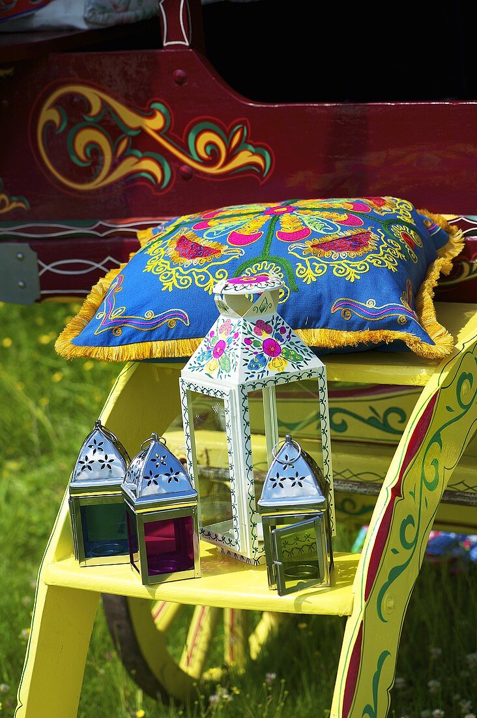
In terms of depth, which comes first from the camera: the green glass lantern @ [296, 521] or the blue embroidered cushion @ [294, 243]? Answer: green glass lantern
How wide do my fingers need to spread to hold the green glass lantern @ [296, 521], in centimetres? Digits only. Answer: 7.2
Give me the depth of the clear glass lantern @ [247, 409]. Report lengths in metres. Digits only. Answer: 1.537
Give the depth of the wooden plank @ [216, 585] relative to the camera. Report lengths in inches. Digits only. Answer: 59.5
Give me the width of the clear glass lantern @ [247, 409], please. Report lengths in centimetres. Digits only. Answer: 16.5
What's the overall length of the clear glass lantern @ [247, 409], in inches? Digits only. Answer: 12.6
